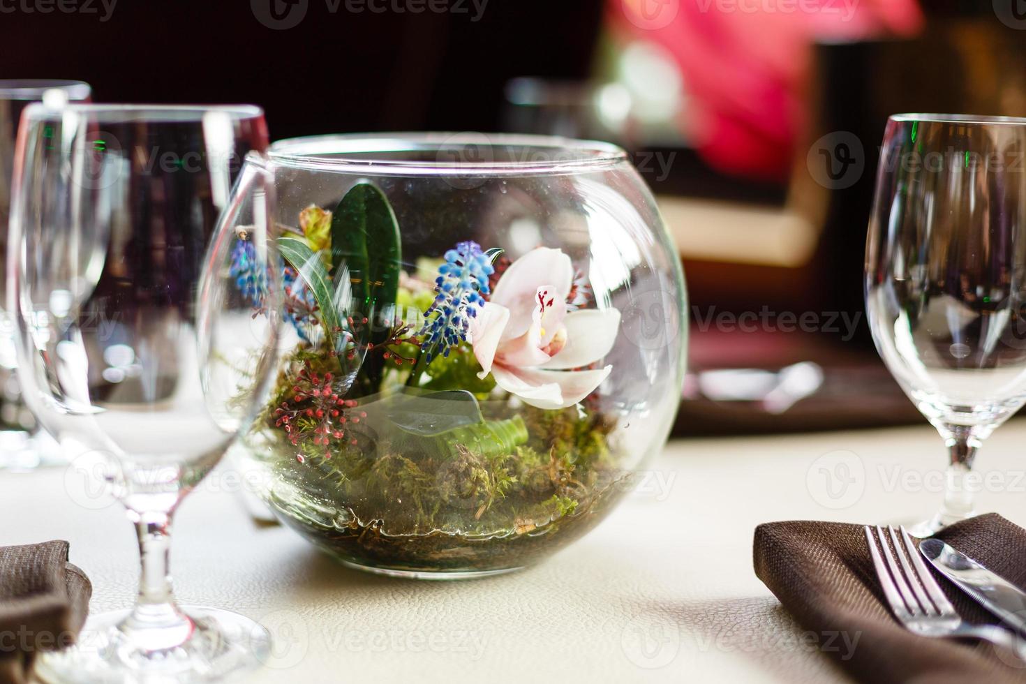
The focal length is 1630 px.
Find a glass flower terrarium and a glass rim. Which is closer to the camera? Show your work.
Glass flower terrarium: pixel (463, 347), depth ≈ 58.4 cm
Glass rim: pixel (443, 144), depth ≈ 68.1 cm
Depths: 58.4 < 68.1
Closer to the camera: glass flower terrarium
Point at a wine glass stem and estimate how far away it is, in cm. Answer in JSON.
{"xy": [156, 583], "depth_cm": 54.9}
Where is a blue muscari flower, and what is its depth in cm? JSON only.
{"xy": [456, 297], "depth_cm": 58.0}
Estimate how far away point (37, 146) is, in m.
0.527
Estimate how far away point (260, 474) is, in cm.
61.2
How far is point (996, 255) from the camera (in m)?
0.635
